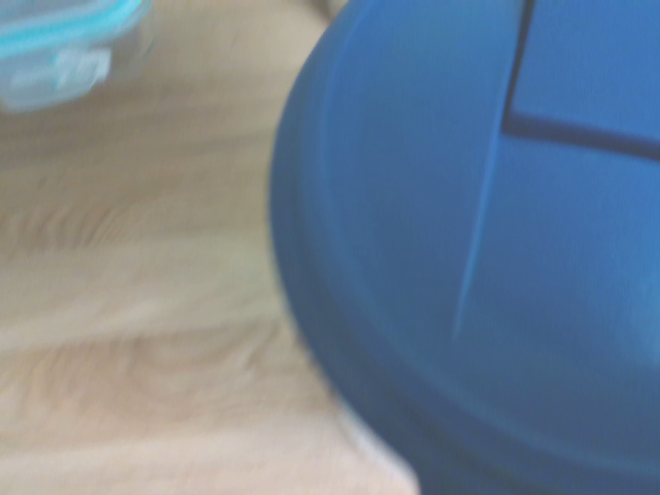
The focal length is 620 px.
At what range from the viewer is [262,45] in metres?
0.39

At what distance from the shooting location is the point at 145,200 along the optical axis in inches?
13.78

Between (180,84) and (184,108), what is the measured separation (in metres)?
0.02

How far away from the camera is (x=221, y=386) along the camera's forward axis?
0.31 m

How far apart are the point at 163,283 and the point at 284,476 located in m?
0.12

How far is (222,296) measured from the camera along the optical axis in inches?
13.02

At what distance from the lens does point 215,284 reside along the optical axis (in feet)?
1.09

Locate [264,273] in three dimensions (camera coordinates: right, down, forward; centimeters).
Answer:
(-3.6, 1.7, 33.5)

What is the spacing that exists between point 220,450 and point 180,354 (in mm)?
52

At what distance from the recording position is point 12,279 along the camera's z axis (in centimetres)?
33.4

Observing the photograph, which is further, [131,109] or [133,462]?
[131,109]

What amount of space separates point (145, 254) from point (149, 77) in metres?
0.11

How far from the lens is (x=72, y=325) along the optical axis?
32.5 cm

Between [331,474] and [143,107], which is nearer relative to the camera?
[331,474]

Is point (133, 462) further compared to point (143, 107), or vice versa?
point (143, 107)

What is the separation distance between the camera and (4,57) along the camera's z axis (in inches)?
12.38

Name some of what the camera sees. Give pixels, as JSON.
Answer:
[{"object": "blue lid", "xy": [486, 258]}]

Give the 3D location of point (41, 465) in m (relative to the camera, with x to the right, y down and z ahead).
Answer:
(-0.138, 0.107, 0.301)
